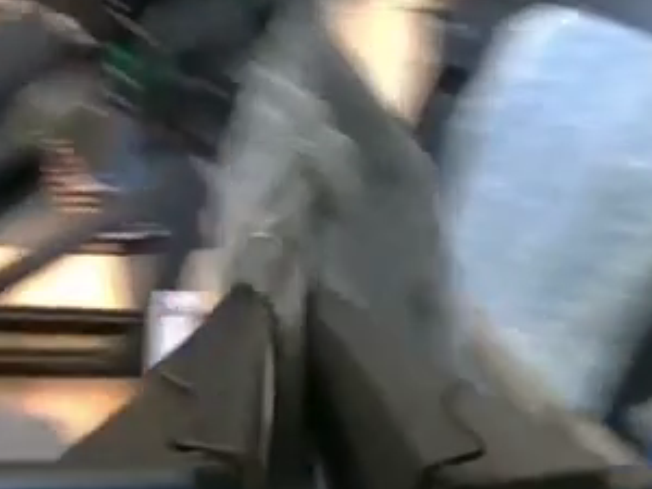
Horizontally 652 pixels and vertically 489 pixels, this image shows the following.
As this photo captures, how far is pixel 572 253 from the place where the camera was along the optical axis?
2.420 meters

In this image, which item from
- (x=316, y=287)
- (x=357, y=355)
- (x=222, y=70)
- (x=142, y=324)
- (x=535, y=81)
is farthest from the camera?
(x=535, y=81)

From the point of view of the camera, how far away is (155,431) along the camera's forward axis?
63 mm

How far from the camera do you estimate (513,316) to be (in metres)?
2.611

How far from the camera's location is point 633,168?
2.252m

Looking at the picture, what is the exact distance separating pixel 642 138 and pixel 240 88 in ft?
7.408

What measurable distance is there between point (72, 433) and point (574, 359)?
2086 millimetres

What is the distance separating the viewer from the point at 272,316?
0.321 feet

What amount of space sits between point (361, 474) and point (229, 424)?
0.064 ft

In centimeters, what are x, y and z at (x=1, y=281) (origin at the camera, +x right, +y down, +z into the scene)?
(-26.3, 3.1, 54.4)

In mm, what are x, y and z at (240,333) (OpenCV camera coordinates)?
(-11, 11, 87)

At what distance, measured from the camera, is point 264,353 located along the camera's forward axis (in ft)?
0.279

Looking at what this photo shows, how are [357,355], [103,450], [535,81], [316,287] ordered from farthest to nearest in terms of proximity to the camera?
[535,81] > [316,287] > [357,355] > [103,450]

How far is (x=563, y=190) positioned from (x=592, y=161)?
13.5cm

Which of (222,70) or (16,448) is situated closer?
(222,70)

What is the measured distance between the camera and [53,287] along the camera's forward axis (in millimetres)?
700

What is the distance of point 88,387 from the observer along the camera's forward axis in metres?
0.634

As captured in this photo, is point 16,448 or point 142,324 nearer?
point 16,448

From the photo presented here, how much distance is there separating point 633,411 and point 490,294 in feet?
2.067

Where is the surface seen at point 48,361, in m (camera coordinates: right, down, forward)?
(-0.253, 0.108, 0.622)

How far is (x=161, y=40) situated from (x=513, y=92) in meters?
2.484

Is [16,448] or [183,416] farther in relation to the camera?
[16,448]

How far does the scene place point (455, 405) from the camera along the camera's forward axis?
0.072m
